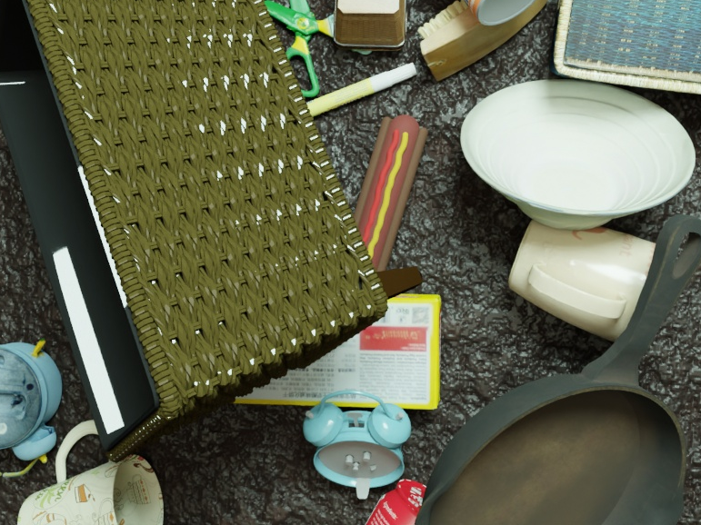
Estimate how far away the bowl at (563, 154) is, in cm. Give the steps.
Endpoints: (462, 151), (695, 152)
True size ≈ 18.4 cm
Size in pixels = √((695 − 462)² + (152 − 151)²) = 233 px
Focal length ≈ 830 px
Depth = focal length × true size / size in pixels = 830 × 18.4 / 233 = 65.5 cm
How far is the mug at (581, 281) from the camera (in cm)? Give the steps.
Endpoints: (519, 247), (639, 295)
True size ≈ 10.1 cm
Size in pixels = √((639 − 519)² + (295 − 247)²) = 129 px
Depth = focal length × true size / size in pixels = 830 × 10.1 / 129 = 65.0 cm
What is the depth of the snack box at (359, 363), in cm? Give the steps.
Endpoints: (234, 401), (439, 403)
True size ≈ 17.4 cm
Size in pixels = √((439 − 234)² + (403 − 401)²) = 205 px
Depth = focal length × true size / size in pixels = 830 × 17.4 / 205 = 70.4 cm
